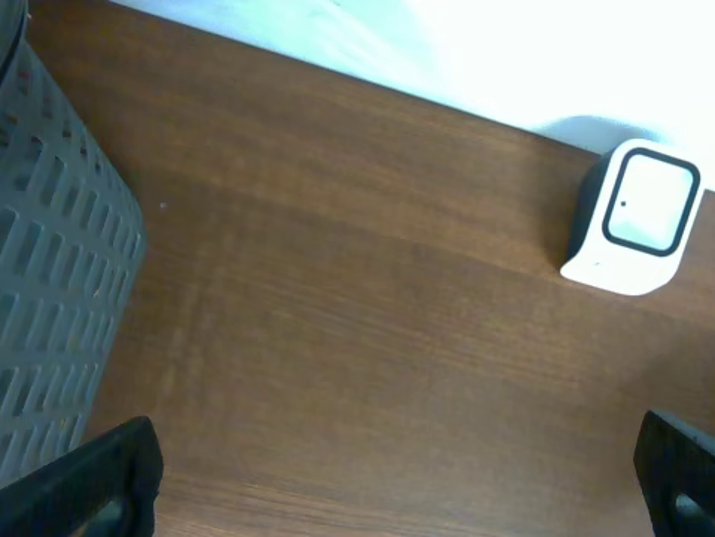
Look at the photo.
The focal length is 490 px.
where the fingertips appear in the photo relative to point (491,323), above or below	below
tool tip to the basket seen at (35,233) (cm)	25
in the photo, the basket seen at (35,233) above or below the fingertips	above
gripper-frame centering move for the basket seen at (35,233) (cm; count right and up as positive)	(-19, -2)
